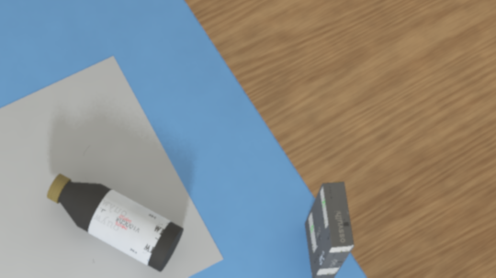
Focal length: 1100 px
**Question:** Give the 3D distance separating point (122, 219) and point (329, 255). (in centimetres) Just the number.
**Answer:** 22.1

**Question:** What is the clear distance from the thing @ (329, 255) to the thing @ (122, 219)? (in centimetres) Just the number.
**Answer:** 13.3

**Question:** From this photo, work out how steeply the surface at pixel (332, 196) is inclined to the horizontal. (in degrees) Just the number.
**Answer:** 0

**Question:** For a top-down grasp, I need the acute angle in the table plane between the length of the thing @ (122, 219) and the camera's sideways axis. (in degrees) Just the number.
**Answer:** 27

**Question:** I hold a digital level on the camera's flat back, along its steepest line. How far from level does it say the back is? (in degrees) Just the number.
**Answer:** 20

